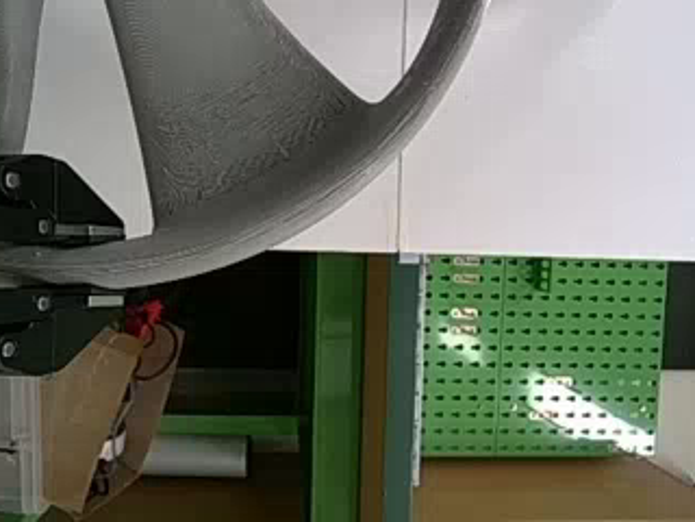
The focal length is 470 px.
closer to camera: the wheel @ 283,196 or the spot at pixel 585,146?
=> wheel @ 283,196
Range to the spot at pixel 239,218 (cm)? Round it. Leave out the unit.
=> 14
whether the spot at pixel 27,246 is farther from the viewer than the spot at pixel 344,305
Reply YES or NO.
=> NO
